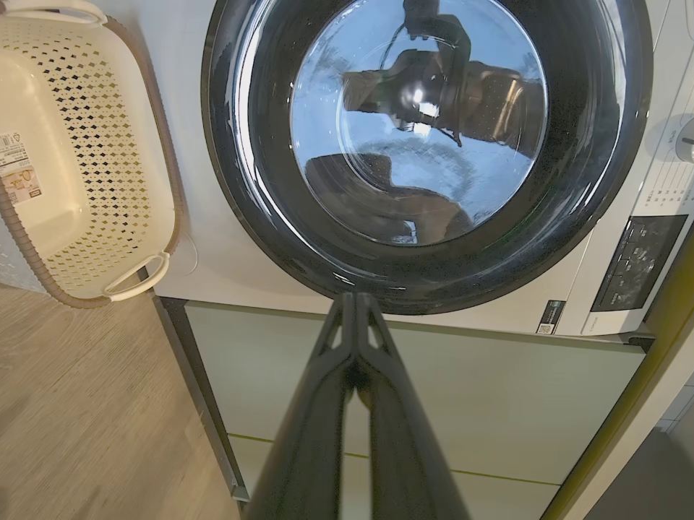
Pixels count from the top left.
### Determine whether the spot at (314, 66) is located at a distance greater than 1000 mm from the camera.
nope

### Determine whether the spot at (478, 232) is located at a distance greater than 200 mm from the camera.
yep

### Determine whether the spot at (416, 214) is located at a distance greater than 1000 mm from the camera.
nope

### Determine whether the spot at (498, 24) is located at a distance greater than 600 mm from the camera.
nope

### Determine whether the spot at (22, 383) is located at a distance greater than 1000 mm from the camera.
nope

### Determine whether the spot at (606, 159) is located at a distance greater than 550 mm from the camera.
nope

